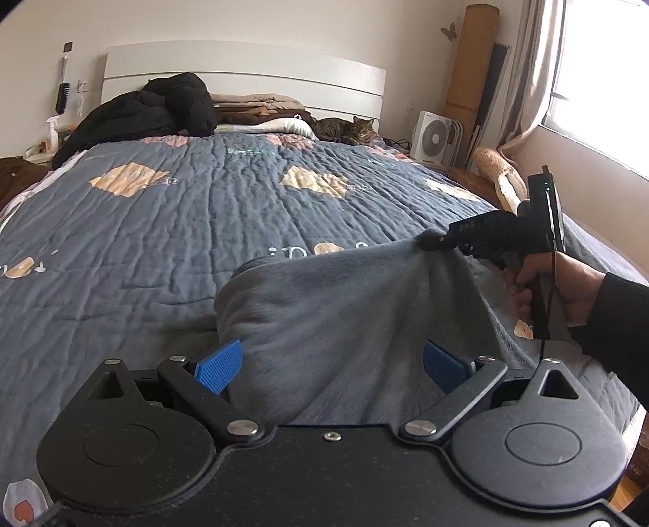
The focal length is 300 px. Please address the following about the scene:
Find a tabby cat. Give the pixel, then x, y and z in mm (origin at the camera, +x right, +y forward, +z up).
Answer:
[345,130], at (71, 1493, 726)

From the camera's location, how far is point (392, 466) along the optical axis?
0.051 m

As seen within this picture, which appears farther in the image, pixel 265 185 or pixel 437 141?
pixel 437 141

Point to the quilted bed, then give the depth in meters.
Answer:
(203, 227), 0.500 meters

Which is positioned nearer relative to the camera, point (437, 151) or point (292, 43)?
point (292, 43)

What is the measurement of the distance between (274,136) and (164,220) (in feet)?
3.111

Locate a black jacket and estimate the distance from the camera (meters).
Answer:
(162, 110), 1.033 meters

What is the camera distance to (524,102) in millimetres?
1269

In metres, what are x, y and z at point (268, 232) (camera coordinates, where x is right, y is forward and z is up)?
(-0.112, 0.526, 0.062)

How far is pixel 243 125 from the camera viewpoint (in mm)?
1238

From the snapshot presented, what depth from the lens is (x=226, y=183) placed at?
0.703 meters

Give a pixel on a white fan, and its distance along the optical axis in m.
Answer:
[434, 140], 1.745 m

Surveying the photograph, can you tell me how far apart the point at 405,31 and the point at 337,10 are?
0.501 meters

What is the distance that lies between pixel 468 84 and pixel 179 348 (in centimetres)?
218.2

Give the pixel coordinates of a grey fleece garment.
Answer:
[345, 308]

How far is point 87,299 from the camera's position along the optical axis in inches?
11.41

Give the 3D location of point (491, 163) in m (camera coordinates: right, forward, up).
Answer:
(0.802, 1.314, 0.521)

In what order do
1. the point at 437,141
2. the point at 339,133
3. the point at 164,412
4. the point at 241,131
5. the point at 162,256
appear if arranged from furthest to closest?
the point at 437,141
the point at 339,133
the point at 241,131
the point at 162,256
the point at 164,412

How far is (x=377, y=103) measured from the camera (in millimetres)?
1713

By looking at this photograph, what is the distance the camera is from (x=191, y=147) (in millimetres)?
932

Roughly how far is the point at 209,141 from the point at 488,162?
131.7 centimetres

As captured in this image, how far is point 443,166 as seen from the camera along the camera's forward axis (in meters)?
1.784
